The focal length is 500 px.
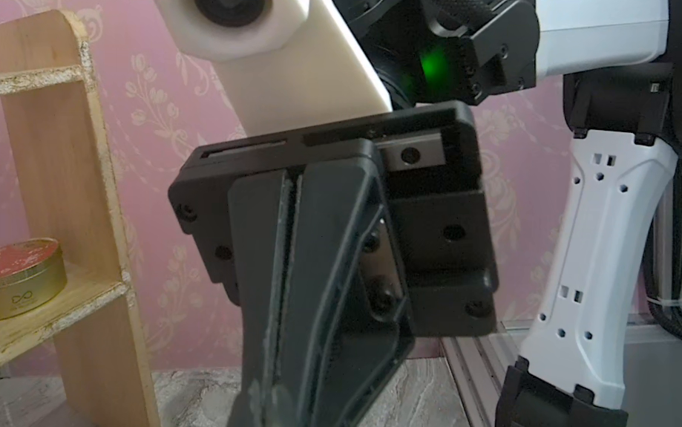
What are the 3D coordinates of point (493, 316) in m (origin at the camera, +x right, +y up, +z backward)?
(0.045, -0.028, -0.171)

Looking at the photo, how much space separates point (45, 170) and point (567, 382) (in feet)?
1.757

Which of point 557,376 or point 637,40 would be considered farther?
point 557,376

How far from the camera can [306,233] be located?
0.446 feet

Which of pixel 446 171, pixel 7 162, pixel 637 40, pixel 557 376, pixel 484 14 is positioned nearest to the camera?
pixel 446 171

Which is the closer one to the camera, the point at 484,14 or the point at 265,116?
the point at 265,116

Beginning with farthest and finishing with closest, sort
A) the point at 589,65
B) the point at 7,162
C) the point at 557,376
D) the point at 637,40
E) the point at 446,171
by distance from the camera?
the point at 7,162
the point at 557,376
the point at 637,40
the point at 589,65
the point at 446,171

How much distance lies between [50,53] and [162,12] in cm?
42.7

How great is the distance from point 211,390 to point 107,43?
47.4 cm

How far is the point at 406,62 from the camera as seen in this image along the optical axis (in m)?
0.254

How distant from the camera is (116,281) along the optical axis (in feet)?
1.672

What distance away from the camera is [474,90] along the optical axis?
0.840ft

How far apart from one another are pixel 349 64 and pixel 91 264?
1.582ft

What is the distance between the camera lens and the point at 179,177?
16.4 centimetres

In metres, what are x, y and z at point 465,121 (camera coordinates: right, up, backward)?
(0.036, 0.027, -0.155)

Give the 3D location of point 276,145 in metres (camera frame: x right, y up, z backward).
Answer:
(-0.022, 0.022, -0.165)

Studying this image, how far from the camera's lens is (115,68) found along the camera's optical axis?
2.175 ft

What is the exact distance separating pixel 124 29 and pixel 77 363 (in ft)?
1.383

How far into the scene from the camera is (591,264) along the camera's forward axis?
0.432 meters

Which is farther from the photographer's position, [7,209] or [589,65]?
[7,209]

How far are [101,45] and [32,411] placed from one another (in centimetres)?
48.4

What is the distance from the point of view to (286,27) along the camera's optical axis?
0.119m

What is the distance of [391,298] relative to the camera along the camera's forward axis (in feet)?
0.529
